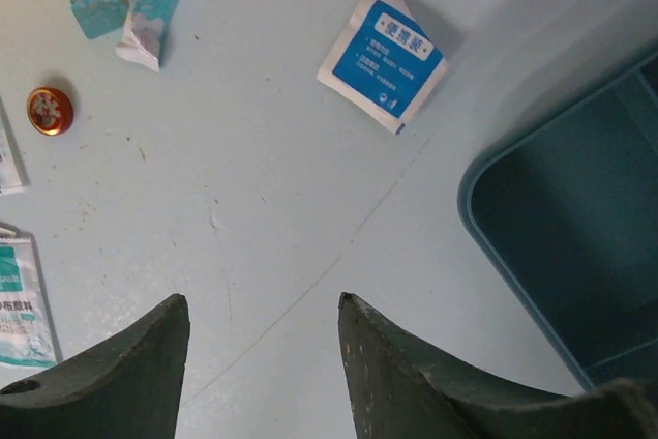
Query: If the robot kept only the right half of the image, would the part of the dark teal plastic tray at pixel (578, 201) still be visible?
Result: Yes
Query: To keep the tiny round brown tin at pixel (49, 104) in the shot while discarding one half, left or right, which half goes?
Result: Right
